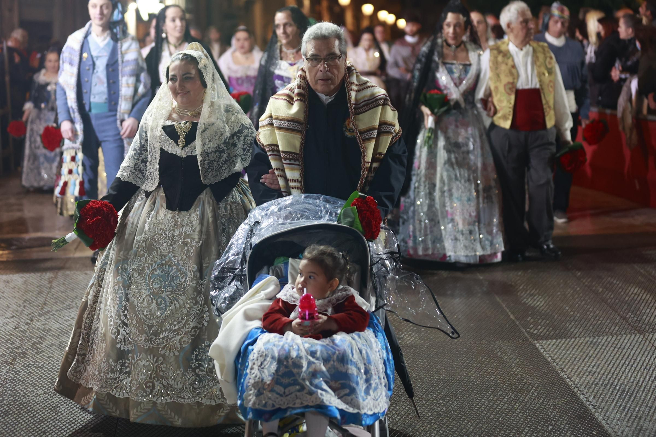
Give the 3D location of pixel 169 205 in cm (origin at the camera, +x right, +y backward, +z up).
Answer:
(-73, -313, 6)

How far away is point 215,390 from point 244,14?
27.5ft

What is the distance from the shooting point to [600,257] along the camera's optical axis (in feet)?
18.2

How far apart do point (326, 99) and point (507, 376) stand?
1.69 metres

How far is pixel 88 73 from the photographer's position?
19.1 ft

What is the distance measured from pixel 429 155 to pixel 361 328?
331cm

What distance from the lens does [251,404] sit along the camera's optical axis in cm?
216

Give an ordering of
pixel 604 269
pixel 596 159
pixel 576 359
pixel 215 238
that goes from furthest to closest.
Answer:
pixel 596 159 → pixel 604 269 → pixel 576 359 → pixel 215 238

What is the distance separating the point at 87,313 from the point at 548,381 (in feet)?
7.48

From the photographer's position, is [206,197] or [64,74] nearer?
[206,197]

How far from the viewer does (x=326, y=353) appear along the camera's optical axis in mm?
2184

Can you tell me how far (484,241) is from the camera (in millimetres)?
5410

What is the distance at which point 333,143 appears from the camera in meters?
3.09

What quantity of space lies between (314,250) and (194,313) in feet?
2.71

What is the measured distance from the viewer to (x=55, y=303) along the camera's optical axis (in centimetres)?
462

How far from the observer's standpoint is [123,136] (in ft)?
18.2

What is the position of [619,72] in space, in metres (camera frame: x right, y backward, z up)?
(3.28, -7.63, 1.65)

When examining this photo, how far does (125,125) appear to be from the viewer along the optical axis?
5508 mm

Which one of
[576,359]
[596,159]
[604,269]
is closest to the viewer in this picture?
[576,359]

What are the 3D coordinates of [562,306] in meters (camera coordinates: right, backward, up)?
(1.55, -4.48, -0.58)

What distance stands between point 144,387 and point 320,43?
1658 mm

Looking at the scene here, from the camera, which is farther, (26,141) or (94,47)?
(26,141)

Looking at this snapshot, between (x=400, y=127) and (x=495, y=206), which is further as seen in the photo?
(x=495, y=206)
